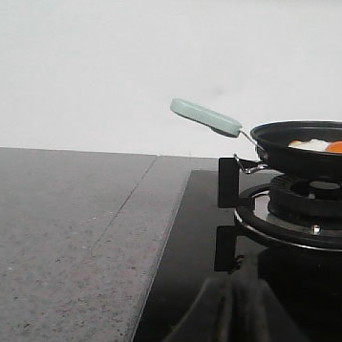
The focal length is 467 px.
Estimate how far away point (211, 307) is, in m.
0.103
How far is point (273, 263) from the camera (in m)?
0.378
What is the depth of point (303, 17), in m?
0.666
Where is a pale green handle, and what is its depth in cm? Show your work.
Pixel: (207, 117)
Endpoints: (171, 104), (243, 133)
Apparent size = sqrt((243 - 171)^2 + (133 - 104)^2) = 78 px
True size ≈ 6.7 cm
Depth = focal length * true size / apparent size = 467 * 6.7 / 78 = 40.1 cm
